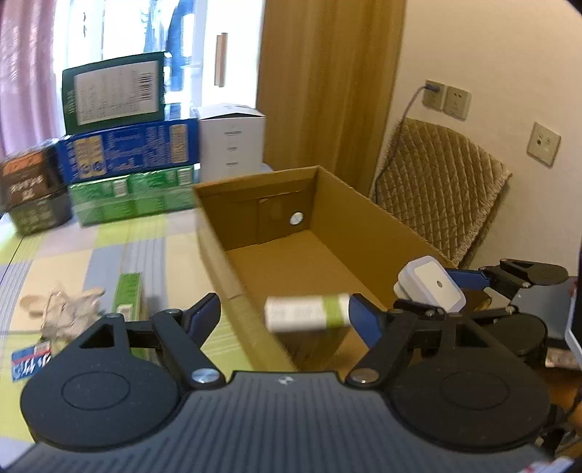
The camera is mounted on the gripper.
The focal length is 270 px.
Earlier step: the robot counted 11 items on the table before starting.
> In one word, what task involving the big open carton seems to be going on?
Packing
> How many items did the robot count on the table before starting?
The robot counted 11 items.
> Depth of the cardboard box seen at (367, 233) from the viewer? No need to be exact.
That's 38 centimetres.
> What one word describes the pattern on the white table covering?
Checked
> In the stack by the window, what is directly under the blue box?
Green boxes
